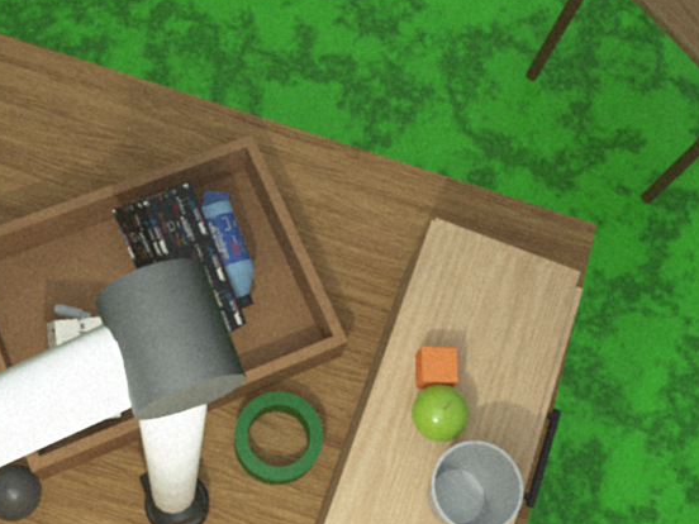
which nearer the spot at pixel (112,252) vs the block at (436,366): The block at (436,366)
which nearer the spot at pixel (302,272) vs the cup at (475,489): The cup at (475,489)
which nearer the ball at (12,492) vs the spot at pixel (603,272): The ball at (12,492)
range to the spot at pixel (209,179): 1.32 meters
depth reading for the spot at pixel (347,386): 1.26 meters
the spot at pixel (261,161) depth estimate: 1.27 meters
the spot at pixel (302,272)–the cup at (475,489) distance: 0.35 meters
